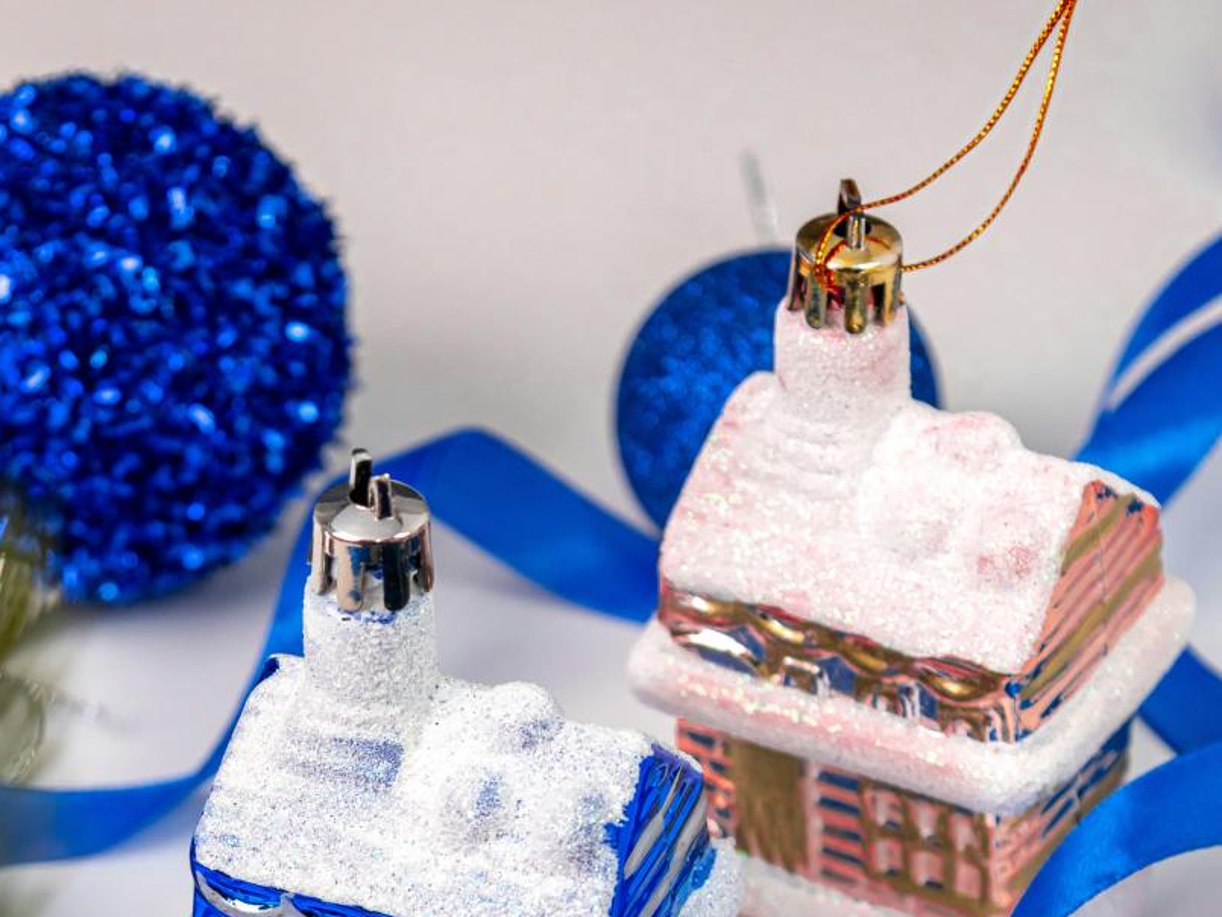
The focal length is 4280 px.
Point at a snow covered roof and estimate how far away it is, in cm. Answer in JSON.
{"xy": [876, 506], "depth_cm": 55.4}
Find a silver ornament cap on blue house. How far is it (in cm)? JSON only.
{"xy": [372, 542], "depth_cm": 50.0}
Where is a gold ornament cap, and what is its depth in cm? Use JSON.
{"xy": [847, 267], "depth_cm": 54.9}
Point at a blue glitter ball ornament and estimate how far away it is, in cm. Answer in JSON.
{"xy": [96, 333], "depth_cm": 59.8}
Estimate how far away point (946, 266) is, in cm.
69.4
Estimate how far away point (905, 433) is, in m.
0.559
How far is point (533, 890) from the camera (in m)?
0.504
